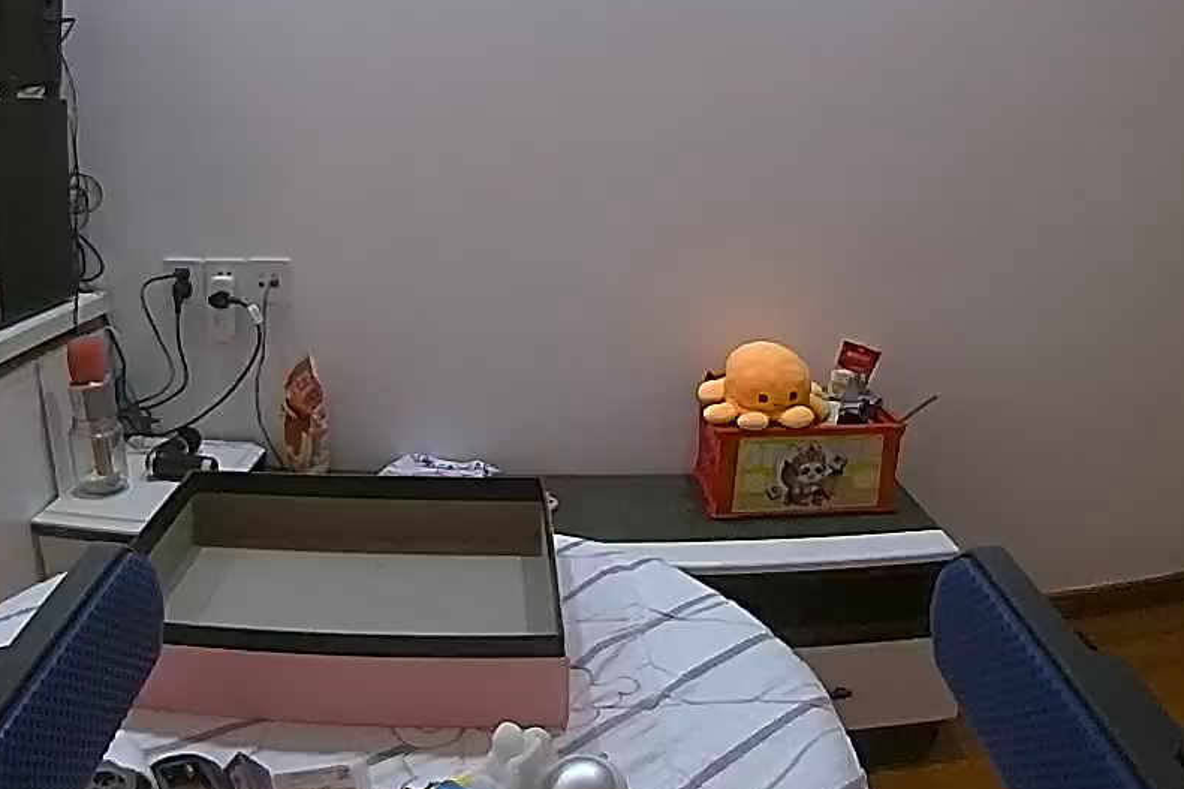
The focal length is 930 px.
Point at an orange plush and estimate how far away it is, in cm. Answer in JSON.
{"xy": [762, 391], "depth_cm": 144.1}
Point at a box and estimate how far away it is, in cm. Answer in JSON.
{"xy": [753, 472], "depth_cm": 145.2}
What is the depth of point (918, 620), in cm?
132.6
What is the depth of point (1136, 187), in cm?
158.8
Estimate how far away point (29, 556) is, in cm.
127.8
